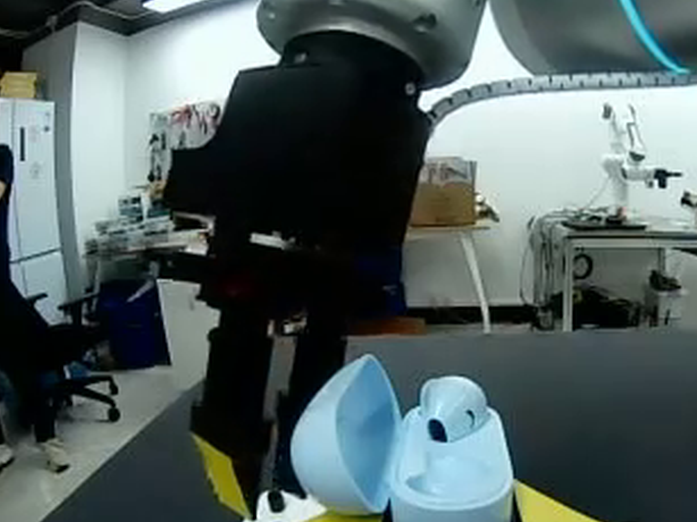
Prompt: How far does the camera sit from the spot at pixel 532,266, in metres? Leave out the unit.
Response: 2.92

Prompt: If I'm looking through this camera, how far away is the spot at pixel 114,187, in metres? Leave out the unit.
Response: 3.57

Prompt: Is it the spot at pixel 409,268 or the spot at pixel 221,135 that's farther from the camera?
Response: spot at pixel 409,268

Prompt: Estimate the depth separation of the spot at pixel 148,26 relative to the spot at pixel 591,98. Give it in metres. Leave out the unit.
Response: 0.85

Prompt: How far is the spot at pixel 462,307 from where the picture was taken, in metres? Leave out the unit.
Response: 3.11

